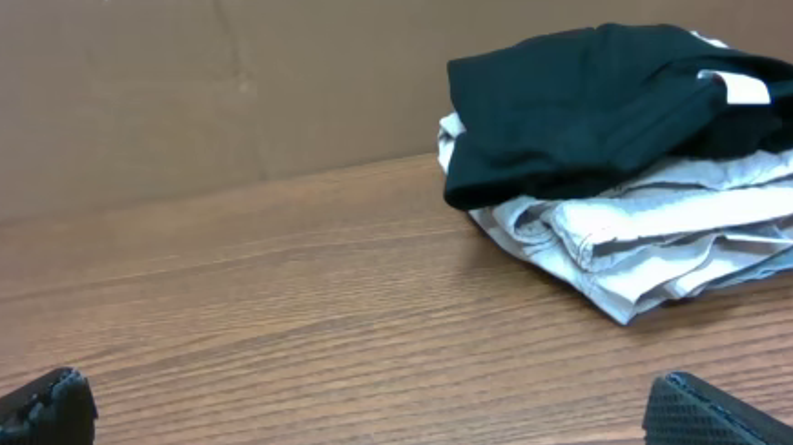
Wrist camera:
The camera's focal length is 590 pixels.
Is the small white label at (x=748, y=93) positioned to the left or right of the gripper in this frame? right
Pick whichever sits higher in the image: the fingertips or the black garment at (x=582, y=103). the black garment at (x=582, y=103)
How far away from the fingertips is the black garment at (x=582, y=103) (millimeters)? 357
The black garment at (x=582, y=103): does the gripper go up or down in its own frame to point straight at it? down
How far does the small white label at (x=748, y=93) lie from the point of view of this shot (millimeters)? 331
